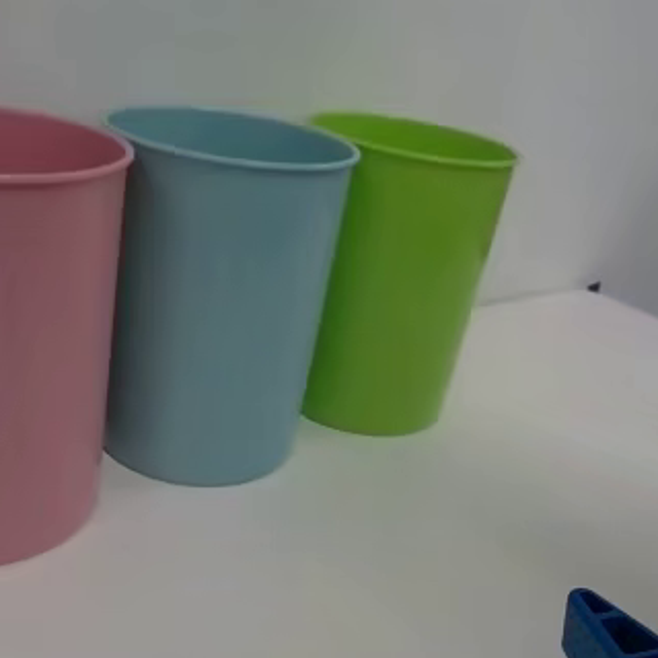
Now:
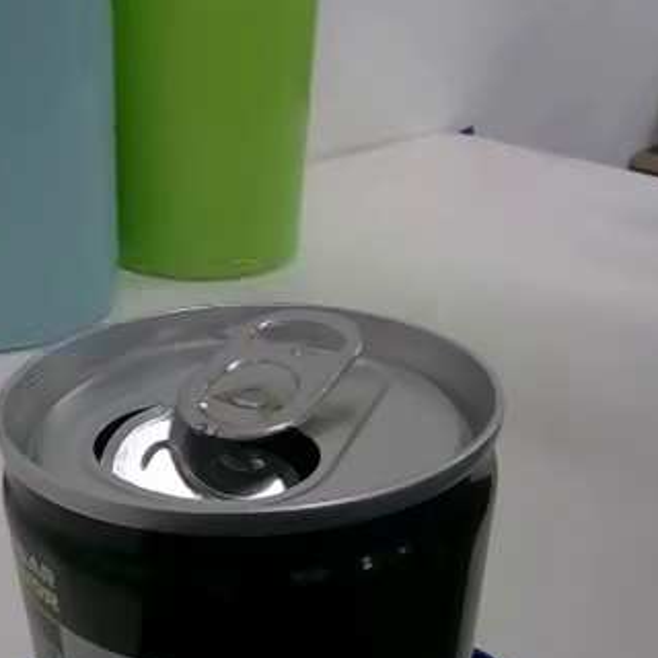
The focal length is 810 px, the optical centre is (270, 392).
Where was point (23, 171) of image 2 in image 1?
[255, 357]
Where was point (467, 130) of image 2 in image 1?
[595, 286]
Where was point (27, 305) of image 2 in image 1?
[233, 454]
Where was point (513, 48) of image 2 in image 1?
[646, 215]
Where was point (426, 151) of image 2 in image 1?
[556, 308]
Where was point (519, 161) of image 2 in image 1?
[641, 330]
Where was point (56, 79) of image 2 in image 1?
[294, 292]
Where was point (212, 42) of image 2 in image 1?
[409, 255]
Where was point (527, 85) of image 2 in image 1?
[655, 247]
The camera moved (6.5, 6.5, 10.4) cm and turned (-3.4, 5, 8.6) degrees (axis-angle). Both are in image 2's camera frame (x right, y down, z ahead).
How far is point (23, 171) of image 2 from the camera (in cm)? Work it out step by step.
Same point in image 1: (255, 357)
Lens distortion: small
With the camera's turn undone = (255, 357) rotated by (3.4, -5, -8.6) degrees = (175, 316)
Disparity in x = 175 - 23 = 152 px
Pixels from centre = 175 - 270 = -95 px
Depth = (focal length × move right - pixels from centre × move ahead) / disparity = (810 × 6.5 - (-95) × 10.4) / 152 = (5265 - (-988)) / 152 = 6253 / 152 = 41.1 cm
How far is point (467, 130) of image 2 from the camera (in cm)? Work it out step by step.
Same point in image 1: (595, 286)
Lens distortion: small
With the camera's turn undone = (595, 286) rotated by (3.4, -5, -8.6) degrees = (496, 199)
Disparity in y = 199 - 130 = 69 px
Pixels from centre = 199 - 392 = -193 px
Depth = (focal length × move down - pixels from centre × move ahead) / disparity = (810 × 6.5 - (-193) × 10.4) / 69 = (5265 - (-2007.2)) / 69 = 7272.2 / 69 = 105.4 cm
